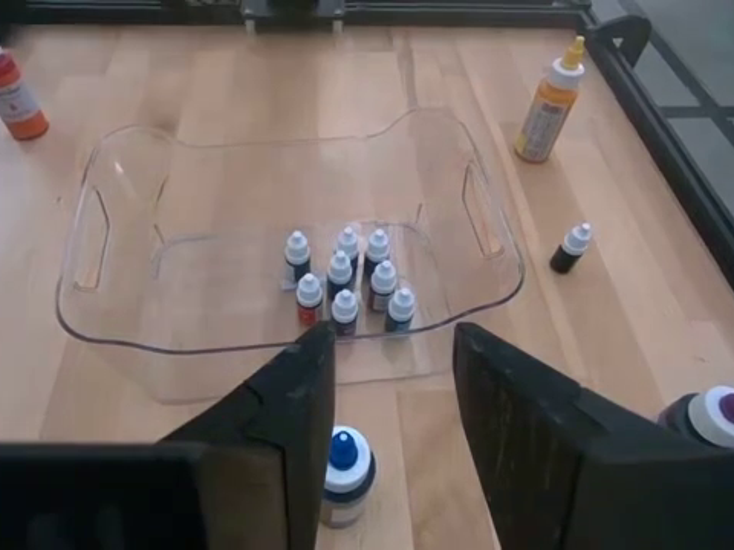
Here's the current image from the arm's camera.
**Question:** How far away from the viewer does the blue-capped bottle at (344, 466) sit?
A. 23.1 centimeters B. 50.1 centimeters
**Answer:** A

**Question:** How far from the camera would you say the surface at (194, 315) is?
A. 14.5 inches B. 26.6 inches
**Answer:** A

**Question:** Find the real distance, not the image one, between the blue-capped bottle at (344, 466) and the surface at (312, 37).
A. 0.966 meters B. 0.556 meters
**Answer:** B

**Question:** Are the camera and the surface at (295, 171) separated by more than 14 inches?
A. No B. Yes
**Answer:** B

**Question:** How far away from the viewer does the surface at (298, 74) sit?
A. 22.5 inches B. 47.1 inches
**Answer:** A

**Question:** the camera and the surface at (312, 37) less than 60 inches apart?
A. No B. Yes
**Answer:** B

